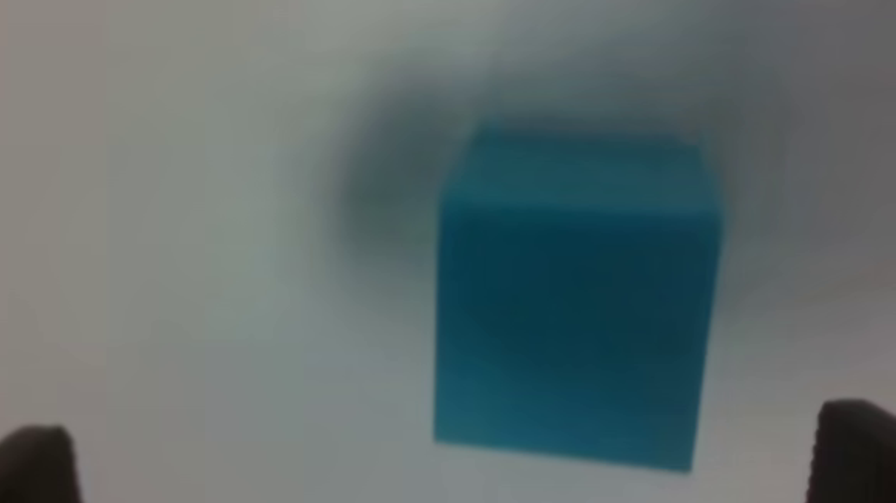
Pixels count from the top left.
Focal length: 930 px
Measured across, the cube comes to thirty-nine millimetres.
